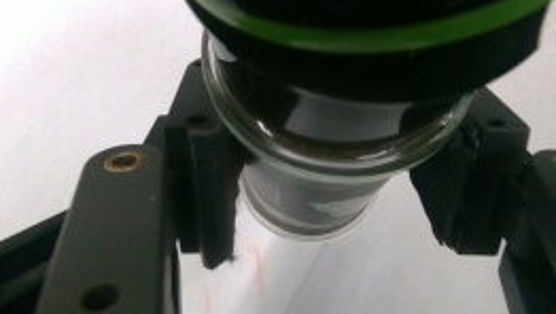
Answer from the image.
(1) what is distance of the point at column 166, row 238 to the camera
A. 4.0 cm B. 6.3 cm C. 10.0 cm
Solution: B
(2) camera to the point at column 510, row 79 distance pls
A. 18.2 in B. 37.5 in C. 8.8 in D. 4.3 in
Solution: C
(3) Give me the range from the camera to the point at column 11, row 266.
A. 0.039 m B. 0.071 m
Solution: B
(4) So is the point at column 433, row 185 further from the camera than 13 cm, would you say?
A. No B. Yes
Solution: A
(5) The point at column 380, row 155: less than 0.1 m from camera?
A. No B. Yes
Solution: B
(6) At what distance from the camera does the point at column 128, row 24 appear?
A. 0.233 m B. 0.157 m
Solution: A
